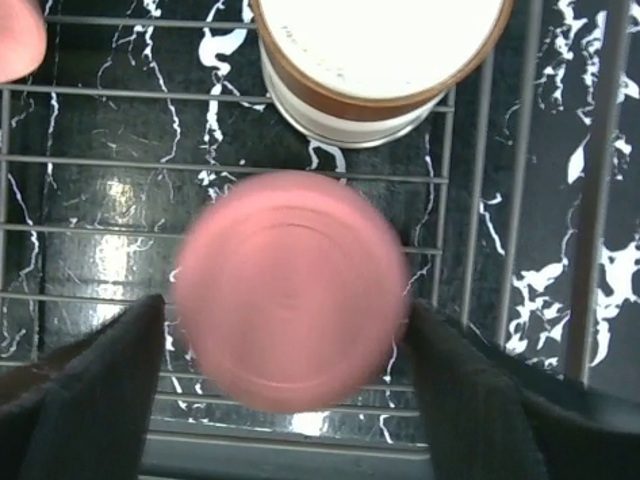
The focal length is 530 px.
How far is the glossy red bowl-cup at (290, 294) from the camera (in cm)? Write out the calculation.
Real size ~ 5.5 cm
Opposite edges: (290, 172), (290, 411)
Size in pixels = 411 - 172 = 239 px
Depth = focal length * real size / size in pixels = 530 * 5.5 / 239 = 12.2 cm
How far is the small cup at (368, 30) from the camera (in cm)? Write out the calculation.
Real size ~ 6.3 cm
Opposite edges: (257, 30), (501, 30)
Size in pixels = 501 - 257 = 244 px
Depth = focal length * real size / size in pixels = 530 * 6.3 / 244 = 13.7 cm
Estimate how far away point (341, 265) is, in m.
0.117
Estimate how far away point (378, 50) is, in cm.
13.7
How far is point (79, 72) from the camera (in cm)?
24.7
